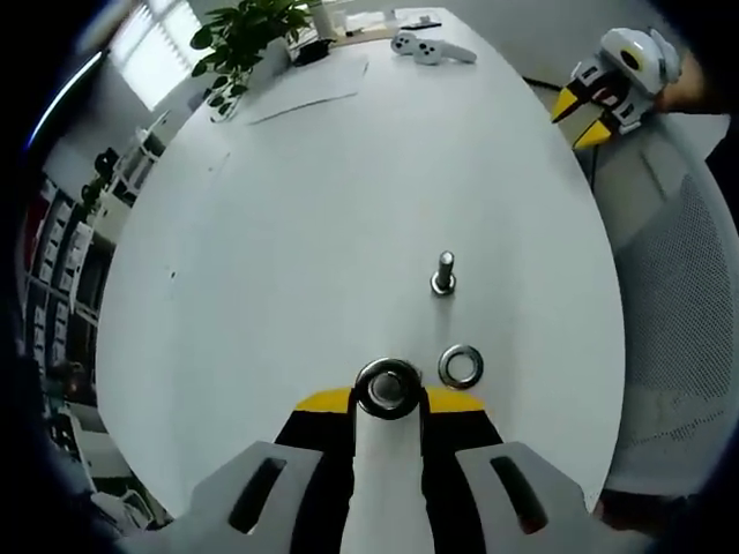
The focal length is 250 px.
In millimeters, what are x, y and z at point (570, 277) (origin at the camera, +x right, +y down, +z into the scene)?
(177, -3, 183)

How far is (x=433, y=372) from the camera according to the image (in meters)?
0.18

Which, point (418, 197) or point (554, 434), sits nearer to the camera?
point (554, 434)

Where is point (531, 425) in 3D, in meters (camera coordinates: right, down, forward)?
(0.124, 0.121, 0.151)

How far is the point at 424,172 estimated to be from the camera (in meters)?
0.25

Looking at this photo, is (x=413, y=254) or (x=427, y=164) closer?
(x=413, y=254)

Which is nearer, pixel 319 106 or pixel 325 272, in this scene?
pixel 325 272

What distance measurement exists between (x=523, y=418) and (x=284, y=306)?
241 mm

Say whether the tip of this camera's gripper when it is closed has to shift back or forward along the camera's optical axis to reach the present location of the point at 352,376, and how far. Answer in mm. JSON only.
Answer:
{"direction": "forward", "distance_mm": 69}

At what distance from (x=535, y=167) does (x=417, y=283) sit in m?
0.20

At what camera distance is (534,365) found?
167 millimetres

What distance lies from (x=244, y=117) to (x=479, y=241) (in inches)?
23.07

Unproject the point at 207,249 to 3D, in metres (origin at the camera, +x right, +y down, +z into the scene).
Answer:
(-0.249, -0.044, 0.278)

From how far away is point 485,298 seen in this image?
194 mm

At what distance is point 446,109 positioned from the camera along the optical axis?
0.28m

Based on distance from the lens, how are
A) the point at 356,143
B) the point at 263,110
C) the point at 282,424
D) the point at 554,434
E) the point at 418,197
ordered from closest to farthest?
1. the point at 554,434
2. the point at 282,424
3. the point at 418,197
4. the point at 356,143
5. the point at 263,110

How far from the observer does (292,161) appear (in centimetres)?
29.8

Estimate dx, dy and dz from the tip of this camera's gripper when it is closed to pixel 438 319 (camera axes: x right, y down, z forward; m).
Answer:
(0.047, -0.019, 0.072)

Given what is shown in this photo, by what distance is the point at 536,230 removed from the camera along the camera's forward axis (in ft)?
0.67

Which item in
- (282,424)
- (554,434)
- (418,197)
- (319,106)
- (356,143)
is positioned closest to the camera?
(554,434)

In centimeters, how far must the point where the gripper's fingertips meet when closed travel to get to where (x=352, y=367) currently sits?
7.8

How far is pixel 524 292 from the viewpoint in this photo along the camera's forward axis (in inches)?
7.42

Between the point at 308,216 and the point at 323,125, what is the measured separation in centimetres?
18.2

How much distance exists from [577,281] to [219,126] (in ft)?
2.58

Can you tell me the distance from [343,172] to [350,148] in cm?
4.6

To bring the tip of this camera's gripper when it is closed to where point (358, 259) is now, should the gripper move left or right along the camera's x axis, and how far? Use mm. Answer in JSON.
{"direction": "left", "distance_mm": 21}

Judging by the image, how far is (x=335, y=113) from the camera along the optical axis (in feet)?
1.07
